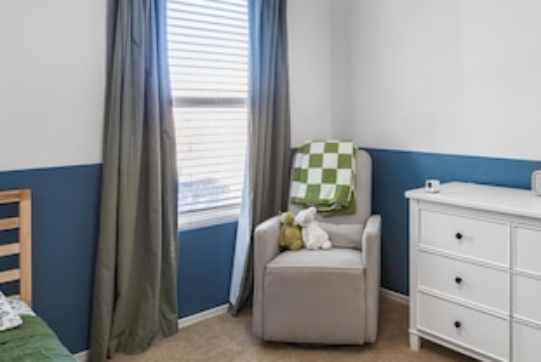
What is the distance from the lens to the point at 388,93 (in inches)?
132

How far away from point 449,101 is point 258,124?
49.4 inches

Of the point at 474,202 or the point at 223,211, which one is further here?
the point at 223,211

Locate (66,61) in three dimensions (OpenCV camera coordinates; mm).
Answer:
(-1026, -632, 2724)

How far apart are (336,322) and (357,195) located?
832mm

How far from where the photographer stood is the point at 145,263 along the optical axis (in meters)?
3.04

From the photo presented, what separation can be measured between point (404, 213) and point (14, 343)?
2243 mm

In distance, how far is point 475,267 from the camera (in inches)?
95.1

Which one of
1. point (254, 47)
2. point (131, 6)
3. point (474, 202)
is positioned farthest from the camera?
point (254, 47)

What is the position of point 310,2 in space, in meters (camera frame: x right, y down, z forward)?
(0.30, -1.34, 3.59)

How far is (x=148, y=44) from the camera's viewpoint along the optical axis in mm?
2858

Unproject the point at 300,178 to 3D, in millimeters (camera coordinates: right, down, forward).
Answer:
(213, -28, 3363)

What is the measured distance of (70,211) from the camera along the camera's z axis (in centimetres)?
284

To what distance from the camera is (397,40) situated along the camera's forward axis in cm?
324

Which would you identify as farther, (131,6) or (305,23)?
(305,23)

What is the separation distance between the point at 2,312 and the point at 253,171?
1.55 meters

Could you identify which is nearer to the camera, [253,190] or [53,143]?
[53,143]

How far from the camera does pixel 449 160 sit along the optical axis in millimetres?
3026

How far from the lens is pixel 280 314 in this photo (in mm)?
2849

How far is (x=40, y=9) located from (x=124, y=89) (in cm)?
55

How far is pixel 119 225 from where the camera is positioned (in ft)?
9.49

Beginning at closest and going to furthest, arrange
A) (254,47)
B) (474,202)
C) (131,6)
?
(474,202) < (131,6) < (254,47)

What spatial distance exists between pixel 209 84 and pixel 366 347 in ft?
5.98
